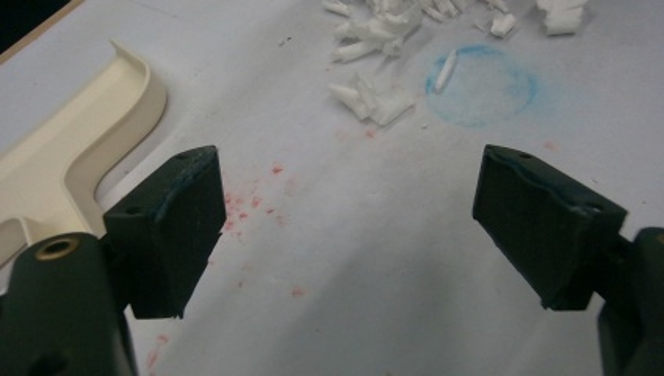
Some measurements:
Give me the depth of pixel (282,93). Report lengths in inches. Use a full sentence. Relative to the camera, pixel (282,93) sits at a depth of 7 in.
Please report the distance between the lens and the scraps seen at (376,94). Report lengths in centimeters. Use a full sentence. Seen from the camera, the scraps seen at (376,94) lies at a depth of 17 cm.
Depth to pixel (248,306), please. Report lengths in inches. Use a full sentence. Pixel (248,306) has a depth from the camera of 5 in.
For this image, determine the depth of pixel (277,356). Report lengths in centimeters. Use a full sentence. In camera coordinates, pixel (277,356) has a depth of 12 cm.
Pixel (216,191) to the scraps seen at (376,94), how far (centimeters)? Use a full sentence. Pixel (216,191) and the scraps seen at (376,94) sit about 10 cm from each other.
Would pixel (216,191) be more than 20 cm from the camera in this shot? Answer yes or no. No
